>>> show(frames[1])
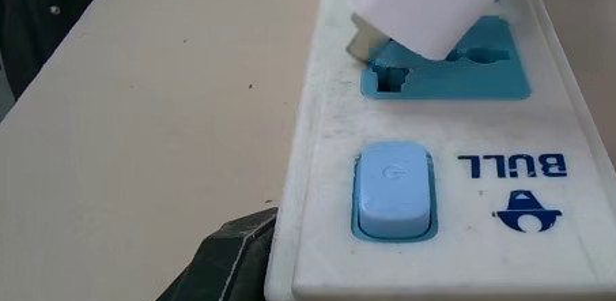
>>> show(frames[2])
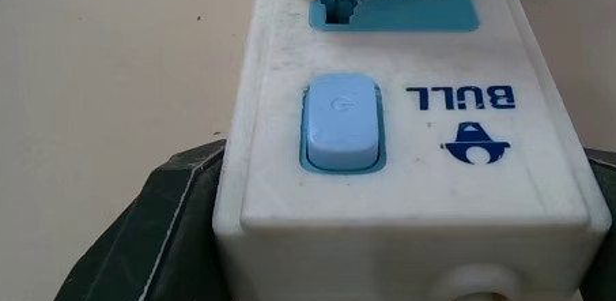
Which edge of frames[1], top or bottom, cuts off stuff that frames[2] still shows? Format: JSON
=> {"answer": "bottom"}
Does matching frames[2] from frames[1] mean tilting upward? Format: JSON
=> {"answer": "no"}
